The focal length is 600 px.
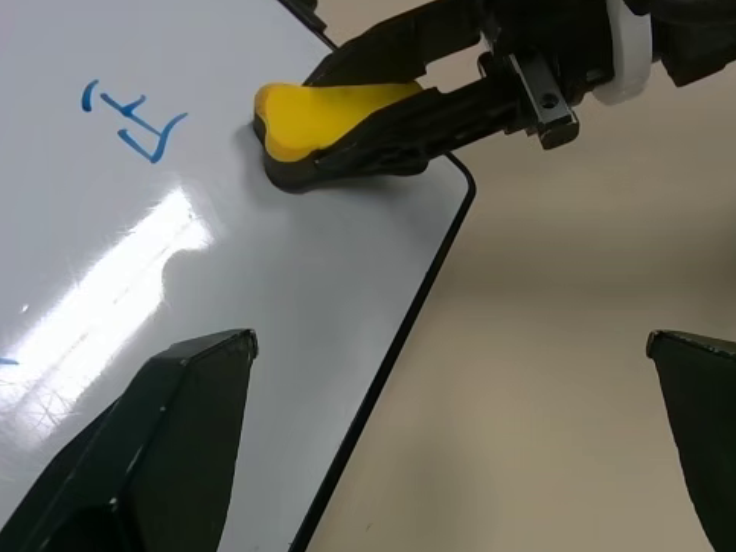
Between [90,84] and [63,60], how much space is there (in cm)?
1.2

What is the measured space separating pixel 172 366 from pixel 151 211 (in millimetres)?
139

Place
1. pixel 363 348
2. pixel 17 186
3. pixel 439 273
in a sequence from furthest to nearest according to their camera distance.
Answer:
1. pixel 439 273
2. pixel 363 348
3. pixel 17 186

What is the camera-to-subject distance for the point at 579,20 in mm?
195

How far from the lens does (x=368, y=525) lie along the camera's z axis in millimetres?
189

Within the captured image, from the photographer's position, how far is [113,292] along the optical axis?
0.599ft

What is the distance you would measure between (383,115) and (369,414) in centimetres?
11.0

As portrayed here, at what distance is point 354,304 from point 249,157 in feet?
0.230

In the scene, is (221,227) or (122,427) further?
(221,227)

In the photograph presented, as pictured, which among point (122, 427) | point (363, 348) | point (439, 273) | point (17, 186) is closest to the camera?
point (122, 427)

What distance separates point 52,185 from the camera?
0.623 feet

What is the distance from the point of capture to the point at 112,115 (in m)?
0.214

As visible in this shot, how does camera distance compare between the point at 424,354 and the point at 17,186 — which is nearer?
the point at 17,186

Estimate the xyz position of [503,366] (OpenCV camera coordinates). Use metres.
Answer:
(0.054, 0.036, 0.234)

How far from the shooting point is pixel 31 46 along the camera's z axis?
211mm

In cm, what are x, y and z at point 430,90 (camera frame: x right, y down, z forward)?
(2.3, -6.8, 22.3)

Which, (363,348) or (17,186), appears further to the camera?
(363,348)

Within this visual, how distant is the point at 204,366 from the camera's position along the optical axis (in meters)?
0.081

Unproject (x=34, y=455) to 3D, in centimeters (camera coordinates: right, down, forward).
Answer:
(-8.3, 4.5, 15.1)

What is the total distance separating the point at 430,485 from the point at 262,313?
0.081 metres

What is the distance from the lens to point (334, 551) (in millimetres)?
183

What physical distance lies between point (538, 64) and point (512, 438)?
13.1 cm

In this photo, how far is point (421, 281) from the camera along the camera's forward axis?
252 mm
